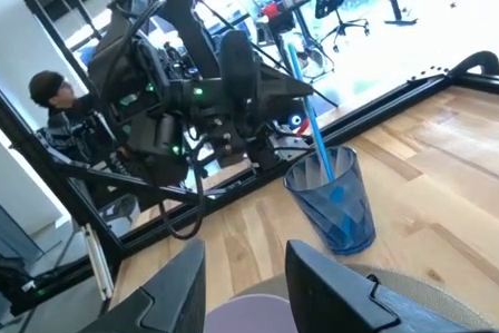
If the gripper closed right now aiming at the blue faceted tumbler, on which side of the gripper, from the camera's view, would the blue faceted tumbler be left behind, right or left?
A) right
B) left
A
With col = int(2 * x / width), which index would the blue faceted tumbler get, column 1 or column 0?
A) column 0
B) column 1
B
